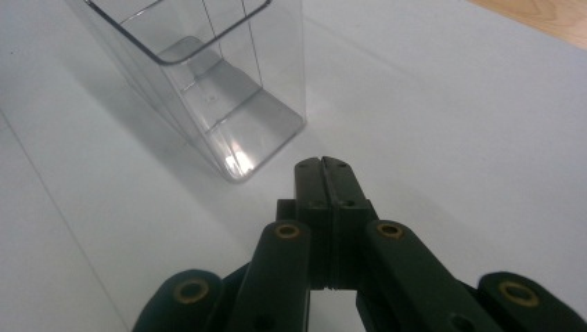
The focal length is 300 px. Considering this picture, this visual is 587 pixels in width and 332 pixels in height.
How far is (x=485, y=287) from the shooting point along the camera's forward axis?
56 millimetres

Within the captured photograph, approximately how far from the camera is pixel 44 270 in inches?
5.91

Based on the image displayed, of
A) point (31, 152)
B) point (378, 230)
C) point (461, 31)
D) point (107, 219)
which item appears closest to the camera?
point (378, 230)

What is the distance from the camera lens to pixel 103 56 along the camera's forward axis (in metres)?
0.23

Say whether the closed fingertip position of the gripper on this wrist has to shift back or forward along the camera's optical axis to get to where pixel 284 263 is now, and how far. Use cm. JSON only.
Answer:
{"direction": "back", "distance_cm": 5.2}

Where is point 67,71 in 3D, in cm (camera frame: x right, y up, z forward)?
(-16.7, 7.0, 22.1)

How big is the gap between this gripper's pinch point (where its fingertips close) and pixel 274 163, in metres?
0.06

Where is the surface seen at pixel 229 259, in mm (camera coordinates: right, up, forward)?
(-31, -45, 145)

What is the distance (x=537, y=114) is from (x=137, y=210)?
0.759ft

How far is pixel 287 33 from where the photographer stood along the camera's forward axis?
0.376ft

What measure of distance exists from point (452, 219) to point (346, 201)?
3.62 inches

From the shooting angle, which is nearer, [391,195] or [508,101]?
[391,195]

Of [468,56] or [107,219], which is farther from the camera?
[468,56]

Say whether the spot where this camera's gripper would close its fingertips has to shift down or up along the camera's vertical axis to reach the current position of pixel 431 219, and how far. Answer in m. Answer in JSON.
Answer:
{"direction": "down", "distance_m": 0.020}

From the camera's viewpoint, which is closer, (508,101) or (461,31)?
(508,101)

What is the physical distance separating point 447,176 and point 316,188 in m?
0.10

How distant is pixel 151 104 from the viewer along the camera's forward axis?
0.19m

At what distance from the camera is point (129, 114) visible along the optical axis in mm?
196

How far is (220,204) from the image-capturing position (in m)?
0.16

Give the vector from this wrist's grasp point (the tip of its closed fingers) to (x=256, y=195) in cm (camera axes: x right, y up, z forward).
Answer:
(-2.8, -1.0, 4.8)

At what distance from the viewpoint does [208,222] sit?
0.16 metres

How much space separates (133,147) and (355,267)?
0.16 metres

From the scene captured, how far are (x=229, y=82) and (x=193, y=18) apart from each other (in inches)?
5.22

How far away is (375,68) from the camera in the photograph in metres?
0.20

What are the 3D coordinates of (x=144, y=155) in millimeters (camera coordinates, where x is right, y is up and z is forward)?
(-88, 6, 179)

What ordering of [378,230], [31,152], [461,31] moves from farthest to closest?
[461,31] > [31,152] > [378,230]

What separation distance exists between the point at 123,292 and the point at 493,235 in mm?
177
